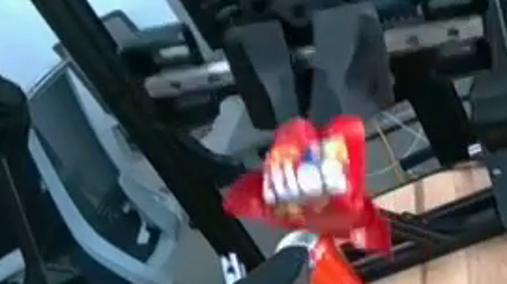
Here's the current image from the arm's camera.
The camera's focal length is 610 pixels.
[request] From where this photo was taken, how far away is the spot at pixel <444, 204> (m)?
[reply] Somewhere near 0.73 m.
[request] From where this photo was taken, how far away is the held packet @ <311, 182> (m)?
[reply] Somewhere near 0.24 m.
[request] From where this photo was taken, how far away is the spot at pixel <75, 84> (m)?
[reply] Somewhere near 2.06 m.
